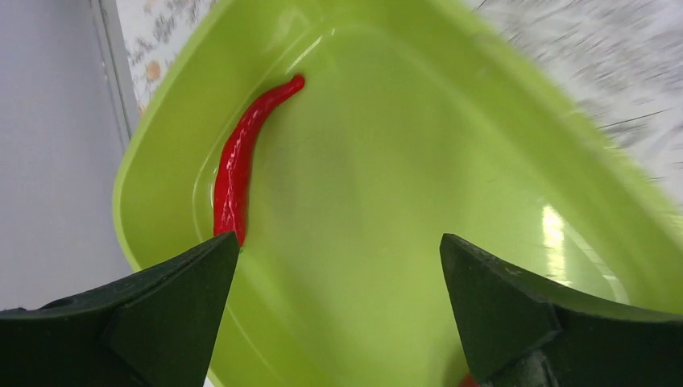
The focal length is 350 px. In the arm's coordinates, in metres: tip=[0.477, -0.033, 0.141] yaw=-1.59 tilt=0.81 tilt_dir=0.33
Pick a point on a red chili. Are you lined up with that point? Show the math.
Red chili: at (231, 189)
Spot straight below the gripper: (395, 202)
Offset right in the picture ≈ -0.130 m
Offset up in the picture ≈ 0.009 m
Picture right, in the arm's axes = (cos(yaw), sin(yaw)) = (cos(-1.59), sin(-1.59)) = (-0.019, -1.000)
Picture up, in the arm's axes = (-sin(yaw), cos(yaw)) = (1.000, -0.019)
Move = offset right × picture right + offset up × picture up = -0.130 × (-0.019, -1.000) + 0.009 × (1.000, -0.019) = (0.011, 0.130) m
New position = tip + move = (0.477, -0.033) + (0.011, 0.130) = (0.488, 0.097) m
Distance to move = √(0.011² + 0.130²) = 0.130 m
Lined up (within 0.02 m)? 0.130 ≥ 0.02, so no
